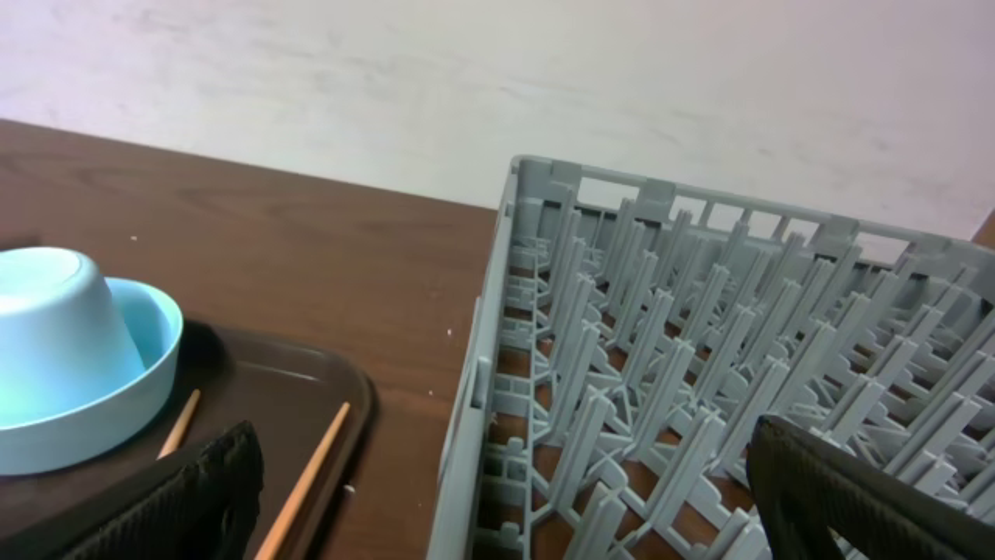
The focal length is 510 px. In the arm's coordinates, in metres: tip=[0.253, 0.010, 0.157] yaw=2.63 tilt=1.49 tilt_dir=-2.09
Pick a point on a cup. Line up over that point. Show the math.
Cup: at (45, 336)
Where the gripper would land: below the picture
Offset right in the picture ≈ -0.194 m
Offset up in the picture ≈ 0.116 m
Picture right, in the arm's axes = (cos(yaw), sin(yaw)) = (cos(2.63), sin(2.63)) = (-0.872, 0.490)
Picture up, in the arm's axes = (-sin(yaw), cos(yaw)) = (-0.490, -0.872)
Move = offset right · picture right + offset up · picture up = -0.194 · (-0.872, 0.490) + 0.116 · (-0.490, -0.872) = (0.112, -0.196) m
Goal = tip + move = (0.253, 0.010) + (0.112, -0.196) = (0.365, -0.186) m
Distance to move = √(0.112² + (-0.196)²) = 0.226 m
Lined up before moving (within 0.02 m)? 0.226 ≥ 0.02, so no
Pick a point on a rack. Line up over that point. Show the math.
Rack: at (701, 388)
Where the gripper would land: below the picture
Offset right in the picture ≈ 0.166 m
Offset up in the picture ≈ 0.208 m
Picture right, in the arm's axes = (cos(yaw), sin(yaw)) = (cos(2.63), sin(2.63)) = (-0.872, 0.490)
Picture up, in the arm's axes = (-sin(yaw), cos(yaw)) = (-0.490, -0.872)
Move = offset right · picture right + offset up · picture up = 0.166 · (-0.872, 0.490) + 0.208 · (-0.490, -0.872) = (-0.247, -0.100) m
Goal = tip + move = (0.253, 0.010) + (-0.247, -0.100) = (0.006, -0.090) m
Distance to move = √((-0.247)² + (-0.100)²) = 0.266 m
Lined up before moving (within 0.02 m)? 0.266 ≥ 0.02, so no
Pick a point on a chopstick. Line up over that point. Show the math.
Chopstick: at (308, 478)
Where the gripper would land: below the picture
Offset right in the picture ≈ -0.076 m
Offset up in the picture ≈ 0.111 m
Picture right, in the arm's axes = (cos(yaw), sin(yaw)) = (cos(2.63), sin(2.63)) = (-0.872, 0.490)
Picture up, in the arm's axes = (-sin(yaw), cos(yaw)) = (-0.490, -0.872)
Move = offset right · picture right + offset up · picture up = -0.076 · (-0.872, 0.490) + 0.111 · (-0.490, -0.872) = (0.012, -0.134) m
Goal = tip + move = (0.253, 0.010) + (0.012, -0.134) = (0.265, -0.124) m
Distance to move = √(0.012² + (-0.134)²) = 0.135 m
Lined up before moving (within 0.02 m)? 0.135 ≥ 0.02, so no
